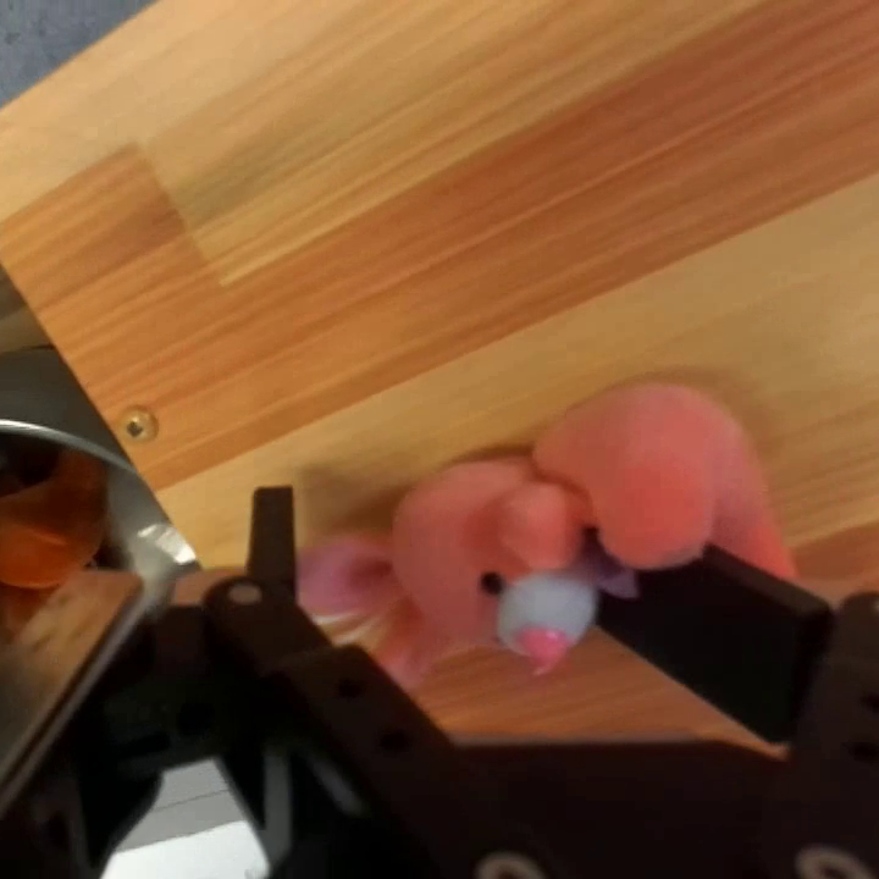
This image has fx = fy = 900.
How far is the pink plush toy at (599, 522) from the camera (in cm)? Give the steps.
Physical span ≈ 7.9 cm
Endpoints: (346, 619), (756, 463)
Span in the image = √((756 - 346)² + (619 - 463)²) = 439 px
Depth = focal length · physical span / span in the image = 900 · 7.9 / 439 = 16.2 cm
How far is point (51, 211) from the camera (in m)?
0.17
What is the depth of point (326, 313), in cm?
16.6
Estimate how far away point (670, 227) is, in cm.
14.9
